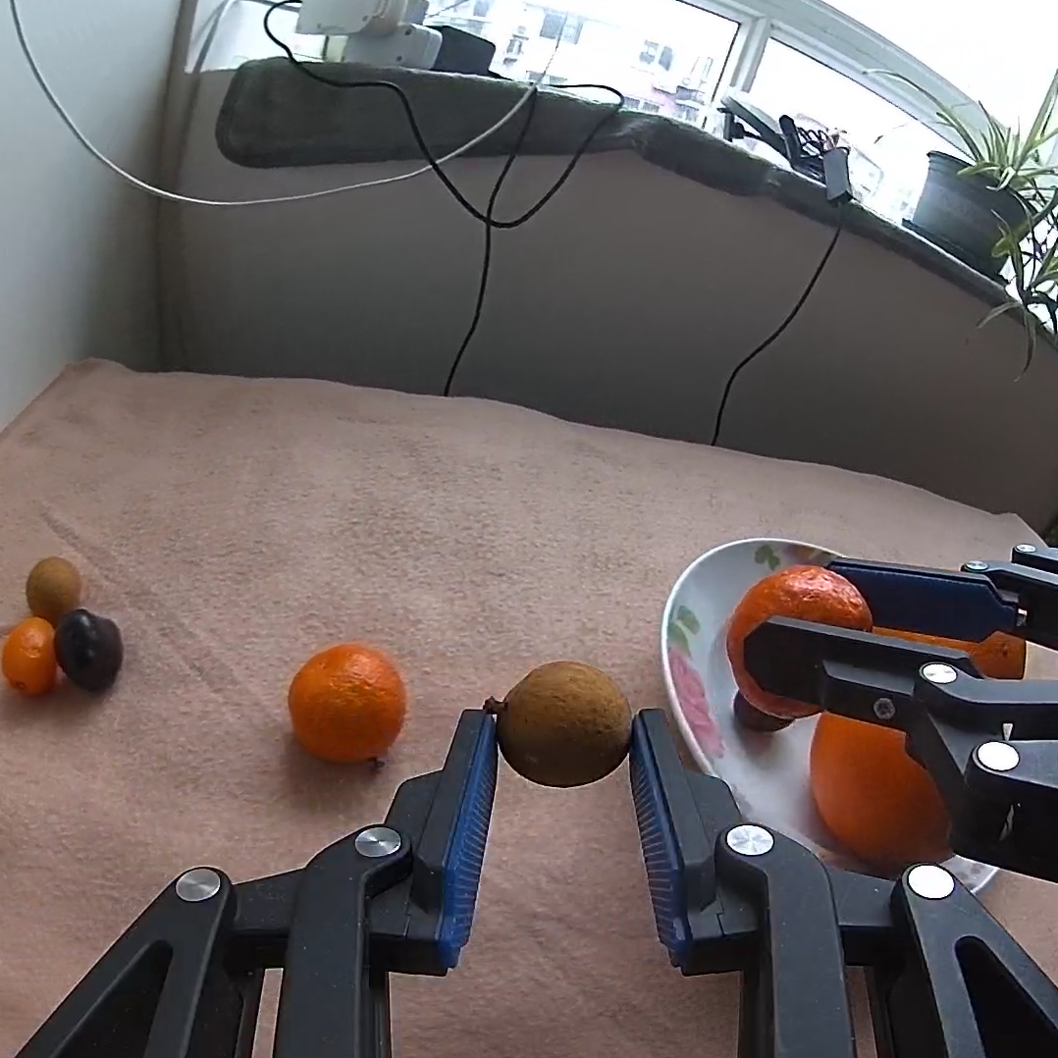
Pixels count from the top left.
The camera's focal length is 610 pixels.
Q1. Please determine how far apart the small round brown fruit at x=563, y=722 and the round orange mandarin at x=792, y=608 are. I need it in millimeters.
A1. 67

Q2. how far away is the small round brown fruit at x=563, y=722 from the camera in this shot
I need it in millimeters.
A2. 111

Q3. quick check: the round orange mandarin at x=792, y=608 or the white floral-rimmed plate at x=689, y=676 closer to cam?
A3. round orange mandarin

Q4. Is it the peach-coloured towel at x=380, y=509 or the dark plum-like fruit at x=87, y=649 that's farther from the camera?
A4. peach-coloured towel

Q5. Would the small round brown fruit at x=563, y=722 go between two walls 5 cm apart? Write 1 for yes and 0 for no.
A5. 1

